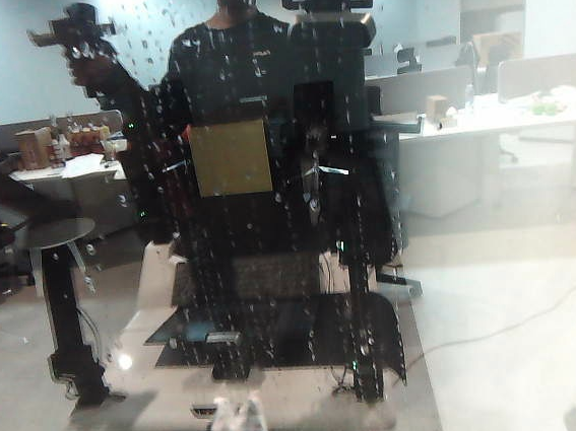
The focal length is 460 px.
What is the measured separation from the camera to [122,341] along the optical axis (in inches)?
48.63

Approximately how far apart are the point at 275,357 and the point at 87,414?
1.416 feet

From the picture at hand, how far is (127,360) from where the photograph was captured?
3.814 feet

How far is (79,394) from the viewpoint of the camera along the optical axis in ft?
3.356

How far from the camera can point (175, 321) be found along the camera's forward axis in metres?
1.269

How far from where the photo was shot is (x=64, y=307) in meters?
0.951

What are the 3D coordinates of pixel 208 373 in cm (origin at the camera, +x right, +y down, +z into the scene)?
(-18.6, 37.1, 107.8)

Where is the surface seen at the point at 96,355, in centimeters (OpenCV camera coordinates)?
(-42.6, 31.1, 102.3)

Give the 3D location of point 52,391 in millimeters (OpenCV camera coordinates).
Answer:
(-581, 436, 1135)

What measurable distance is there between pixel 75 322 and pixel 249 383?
39.5 centimetres

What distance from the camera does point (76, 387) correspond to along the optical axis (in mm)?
1010

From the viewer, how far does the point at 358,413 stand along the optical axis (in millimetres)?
926

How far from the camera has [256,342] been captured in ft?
3.484

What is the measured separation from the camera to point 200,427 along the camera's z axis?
940 millimetres
